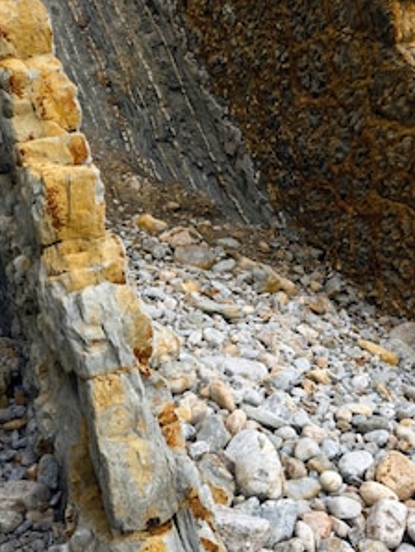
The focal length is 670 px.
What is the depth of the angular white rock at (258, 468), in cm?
260.4
